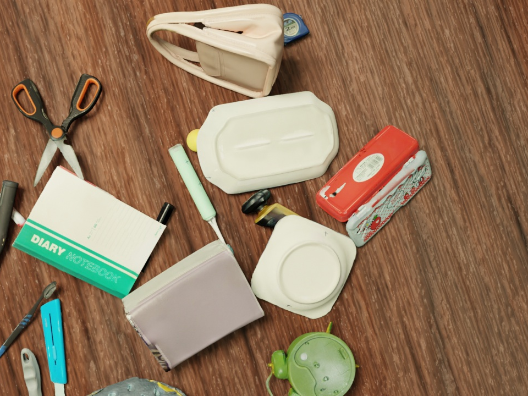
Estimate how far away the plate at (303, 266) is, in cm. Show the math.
Opposite edges: (322, 224), (284, 309)
Real size across the view ≈ 16.0 cm
Size in the image = √((322 − 284)² + (309 − 224)²) = 93 px
Focal length ≈ 500 px
Depth = focal length × real size ÷ size in the image = 500 × 16.0 ÷ 93 = 86.0 cm
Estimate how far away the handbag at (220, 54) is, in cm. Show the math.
Opposite edges: (147, 37), (283, 37)
Real size across the view ≈ 22.9 cm
Size in the image = 283 − 147 = 136 px
Depth = focal length × real size ÷ size in the image = 500 × 22.9 ÷ 136 = 84.2 cm
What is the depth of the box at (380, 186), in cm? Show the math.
Opposite edges: (417, 141), (338, 220)
Real size across the view ≈ 20.3 cm
Size in the image = √((417 − 338)² + (220 − 141)²) = 112 px
Depth = focal length × real size ÷ size in the image = 500 × 20.3 ÷ 112 = 90.6 cm
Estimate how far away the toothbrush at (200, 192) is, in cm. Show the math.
Opposite edges: (176, 144), (231, 250)
Real size across the view ≈ 21.3 cm
Size in the image = √((231 − 176)² + (250 − 144)²) = 119 px
Depth = focal length × real size ÷ size in the image = 500 × 21.3 ÷ 119 = 89.5 cm
